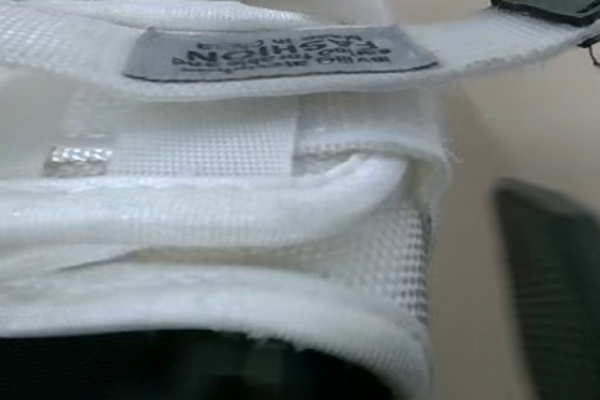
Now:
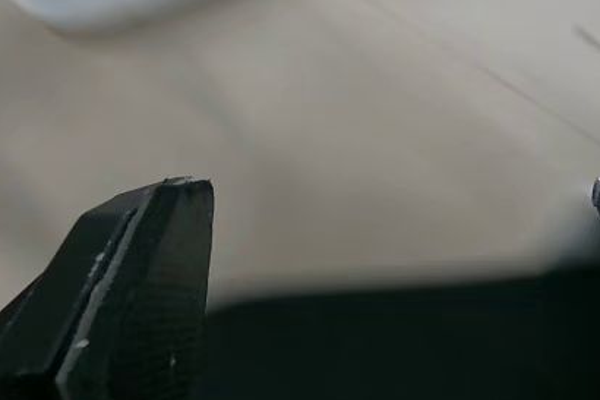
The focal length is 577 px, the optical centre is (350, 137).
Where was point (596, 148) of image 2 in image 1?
out of view
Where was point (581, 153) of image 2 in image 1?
out of view
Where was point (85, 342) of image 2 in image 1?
on the gripper
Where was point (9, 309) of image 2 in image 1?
on the gripper
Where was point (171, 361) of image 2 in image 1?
on the gripper
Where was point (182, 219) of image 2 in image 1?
on the gripper
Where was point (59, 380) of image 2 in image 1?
on the gripper
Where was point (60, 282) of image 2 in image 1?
on the gripper
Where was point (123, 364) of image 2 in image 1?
on the gripper
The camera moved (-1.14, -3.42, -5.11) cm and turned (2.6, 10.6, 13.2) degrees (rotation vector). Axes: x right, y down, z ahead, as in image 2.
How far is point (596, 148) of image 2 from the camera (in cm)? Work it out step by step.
In image 1: out of view, so can't triangulate
Depth ≈ 23.4 cm
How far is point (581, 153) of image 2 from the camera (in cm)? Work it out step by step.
In image 1: out of view, so can't triangulate
Depth ≈ 23.2 cm
